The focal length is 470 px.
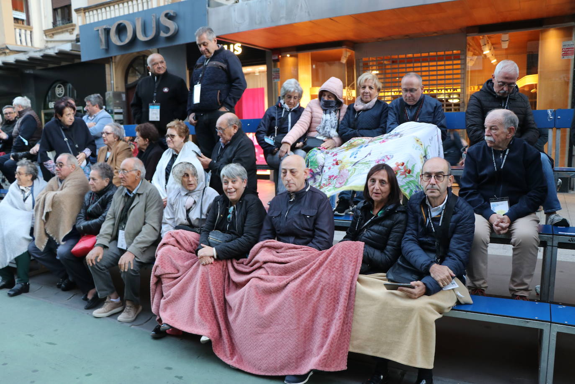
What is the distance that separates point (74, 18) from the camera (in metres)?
16.0

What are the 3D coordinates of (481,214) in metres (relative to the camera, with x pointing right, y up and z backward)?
(1.41, -0.17, -3.40)

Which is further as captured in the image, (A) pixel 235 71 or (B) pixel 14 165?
(B) pixel 14 165

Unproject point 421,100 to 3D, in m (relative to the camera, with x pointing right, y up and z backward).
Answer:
(1.22, 0.84, -4.27)

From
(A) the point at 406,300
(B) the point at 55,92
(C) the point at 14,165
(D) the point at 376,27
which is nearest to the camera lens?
(A) the point at 406,300

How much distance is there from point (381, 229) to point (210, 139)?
2726 millimetres

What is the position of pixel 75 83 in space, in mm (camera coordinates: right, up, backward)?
(-6636, 3400, -14617)

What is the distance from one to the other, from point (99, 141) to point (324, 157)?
3671 mm

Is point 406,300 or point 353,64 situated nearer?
point 406,300

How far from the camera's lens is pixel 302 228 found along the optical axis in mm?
3305

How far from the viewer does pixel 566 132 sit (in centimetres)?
696

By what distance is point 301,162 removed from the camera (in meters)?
3.40

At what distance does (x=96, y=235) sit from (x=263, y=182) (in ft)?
21.3

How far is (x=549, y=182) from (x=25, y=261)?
4990 mm

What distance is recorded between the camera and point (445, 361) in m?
3.10

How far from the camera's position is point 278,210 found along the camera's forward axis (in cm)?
344

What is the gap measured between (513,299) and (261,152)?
7902 millimetres

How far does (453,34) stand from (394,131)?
5703 millimetres

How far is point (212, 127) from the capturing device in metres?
5.10

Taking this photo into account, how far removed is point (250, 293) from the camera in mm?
3127

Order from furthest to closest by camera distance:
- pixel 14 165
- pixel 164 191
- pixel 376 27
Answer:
pixel 376 27
pixel 14 165
pixel 164 191

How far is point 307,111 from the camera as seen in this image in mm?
4730

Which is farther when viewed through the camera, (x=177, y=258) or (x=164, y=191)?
(x=164, y=191)
